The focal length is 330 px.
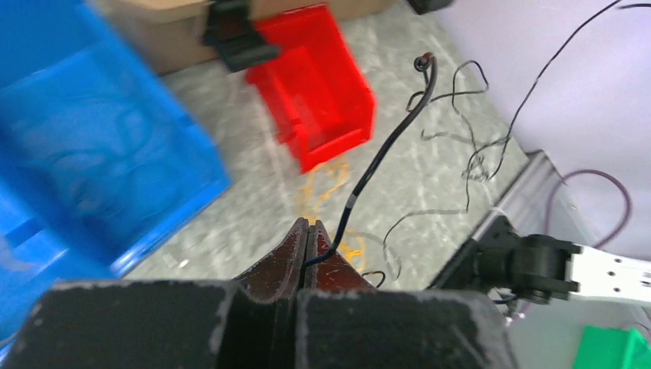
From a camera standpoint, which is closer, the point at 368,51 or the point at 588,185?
the point at 368,51

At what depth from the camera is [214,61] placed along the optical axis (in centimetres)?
43.4

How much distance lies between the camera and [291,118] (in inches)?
14.91

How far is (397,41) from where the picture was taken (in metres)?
0.56

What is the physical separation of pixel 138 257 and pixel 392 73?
1.480 feet

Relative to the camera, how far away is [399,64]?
55.7 centimetres

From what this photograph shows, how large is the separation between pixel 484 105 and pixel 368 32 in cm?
26.4

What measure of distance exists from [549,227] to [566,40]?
0.34 meters

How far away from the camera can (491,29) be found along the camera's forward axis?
0.59m

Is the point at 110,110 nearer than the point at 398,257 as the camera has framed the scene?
Yes

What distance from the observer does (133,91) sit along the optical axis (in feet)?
1.14

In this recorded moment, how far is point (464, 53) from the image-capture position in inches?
25.76

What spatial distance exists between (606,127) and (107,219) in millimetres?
750

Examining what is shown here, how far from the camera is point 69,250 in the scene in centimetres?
25.3

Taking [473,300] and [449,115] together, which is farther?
[449,115]

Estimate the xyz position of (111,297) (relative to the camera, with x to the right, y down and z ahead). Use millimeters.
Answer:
(-21, 11, 33)

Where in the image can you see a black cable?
(384, 150)

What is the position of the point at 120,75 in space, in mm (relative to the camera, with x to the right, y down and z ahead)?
(-214, -116, 344)
